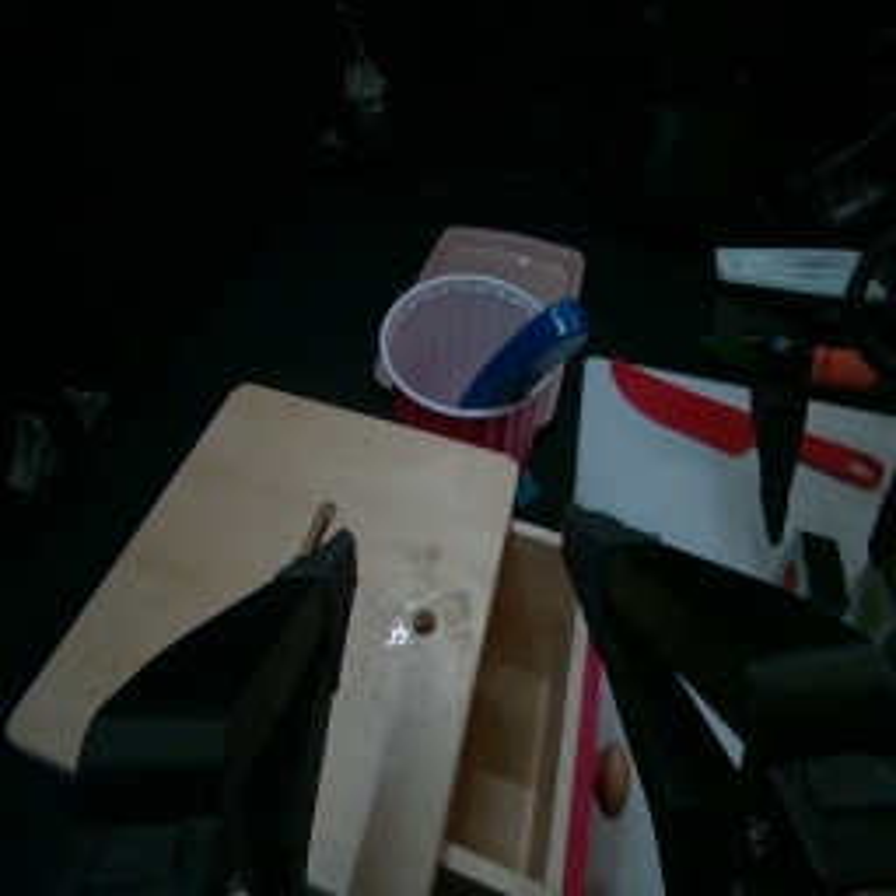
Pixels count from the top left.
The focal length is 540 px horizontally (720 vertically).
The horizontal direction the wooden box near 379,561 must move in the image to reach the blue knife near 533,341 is right.
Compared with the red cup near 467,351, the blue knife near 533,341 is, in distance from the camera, closer.
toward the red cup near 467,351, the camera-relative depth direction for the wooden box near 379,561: farther
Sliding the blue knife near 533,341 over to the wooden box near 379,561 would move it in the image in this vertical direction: down.
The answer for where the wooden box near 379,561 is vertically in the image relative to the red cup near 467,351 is down.
